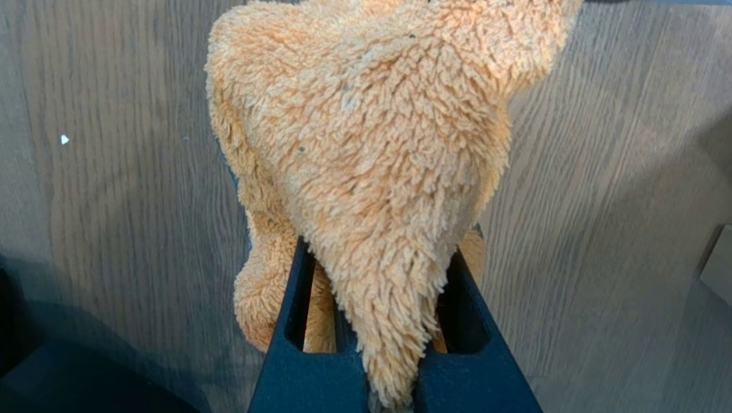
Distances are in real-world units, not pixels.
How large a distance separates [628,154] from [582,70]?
8.2cm

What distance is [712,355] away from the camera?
0.51m

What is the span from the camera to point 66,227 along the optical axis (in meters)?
0.42

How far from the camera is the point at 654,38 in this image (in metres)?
0.38

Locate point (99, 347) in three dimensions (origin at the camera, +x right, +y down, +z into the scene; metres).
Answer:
(-0.270, 0.142, 0.484)

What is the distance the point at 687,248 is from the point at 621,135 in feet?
0.42

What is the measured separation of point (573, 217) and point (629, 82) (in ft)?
0.38

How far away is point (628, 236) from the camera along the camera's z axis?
446 millimetres

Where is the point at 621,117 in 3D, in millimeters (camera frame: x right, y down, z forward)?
(195, -68, 402)

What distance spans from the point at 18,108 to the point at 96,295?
0.600 ft

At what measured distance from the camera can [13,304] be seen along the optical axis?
46.0cm

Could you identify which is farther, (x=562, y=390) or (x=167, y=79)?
(x=562, y=390)

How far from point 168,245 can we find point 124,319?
10.1 cm

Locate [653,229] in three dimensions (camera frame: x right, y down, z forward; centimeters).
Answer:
(24.2, 2.0, 44.3)

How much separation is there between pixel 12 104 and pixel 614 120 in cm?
46.9

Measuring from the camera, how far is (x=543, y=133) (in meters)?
0.41

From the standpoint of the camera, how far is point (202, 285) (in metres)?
0.46

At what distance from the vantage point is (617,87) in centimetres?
39.3

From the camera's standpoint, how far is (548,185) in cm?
42.7
